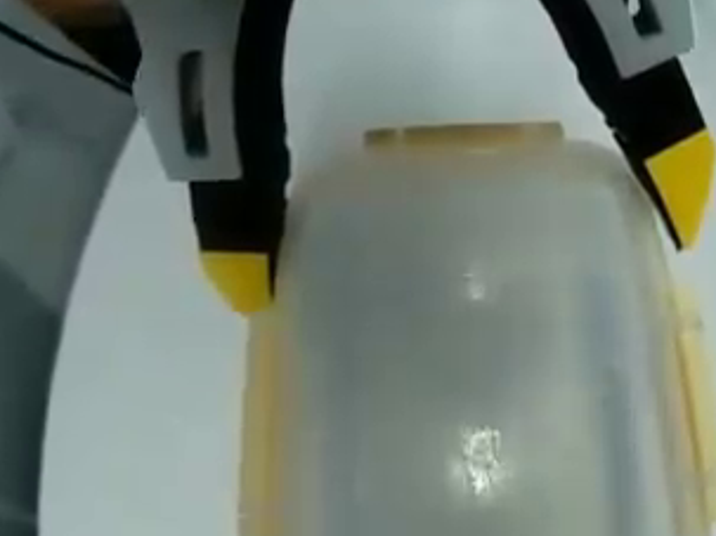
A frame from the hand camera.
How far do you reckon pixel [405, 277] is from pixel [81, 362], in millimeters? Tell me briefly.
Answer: The straight-line distance between pixel [405, 277] and pixel [81, 362] is 180 millimeters.
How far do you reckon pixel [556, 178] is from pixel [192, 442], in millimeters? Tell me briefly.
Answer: The straight-line distance between pixel [556, 178] and pixel [192, 442] is 182 millimeters.
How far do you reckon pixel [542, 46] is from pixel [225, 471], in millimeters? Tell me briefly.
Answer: The straight-line distance between pixel [542, 46] and pixel [225, 471] is 290 millimeters.
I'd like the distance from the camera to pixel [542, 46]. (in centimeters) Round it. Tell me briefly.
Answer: The depth of pixel [542, 46] is 28 centimeters.
